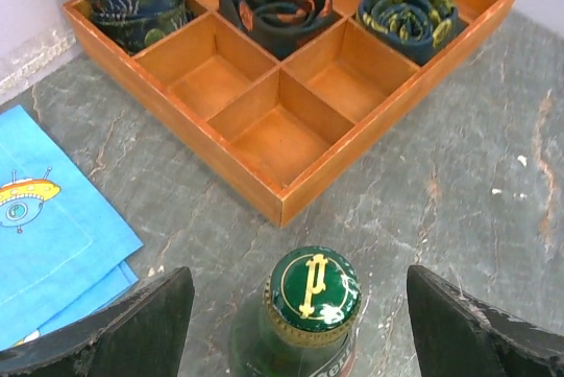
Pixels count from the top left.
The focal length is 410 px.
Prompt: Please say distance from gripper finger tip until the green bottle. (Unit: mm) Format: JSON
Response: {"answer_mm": 37}

